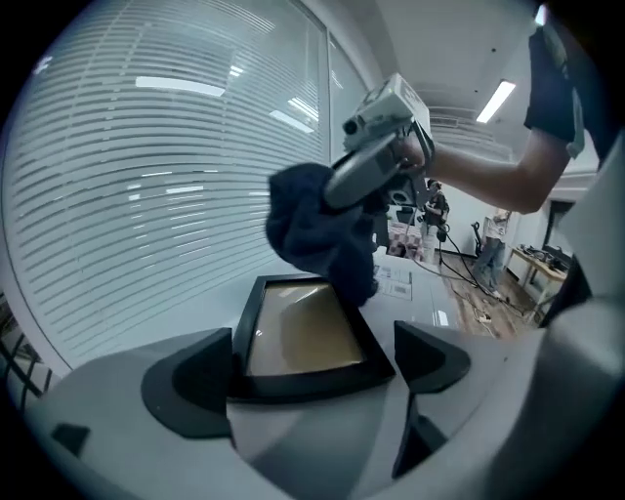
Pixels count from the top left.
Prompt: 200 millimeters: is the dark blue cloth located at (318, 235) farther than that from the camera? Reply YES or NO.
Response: NO.

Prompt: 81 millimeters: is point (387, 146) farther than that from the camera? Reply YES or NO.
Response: YES.

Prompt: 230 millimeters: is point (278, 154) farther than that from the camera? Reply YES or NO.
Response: YES.

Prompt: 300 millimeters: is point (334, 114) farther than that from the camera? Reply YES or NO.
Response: YES.

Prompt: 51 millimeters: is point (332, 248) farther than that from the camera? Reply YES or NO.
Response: YES.

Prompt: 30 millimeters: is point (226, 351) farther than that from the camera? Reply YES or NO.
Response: YES.

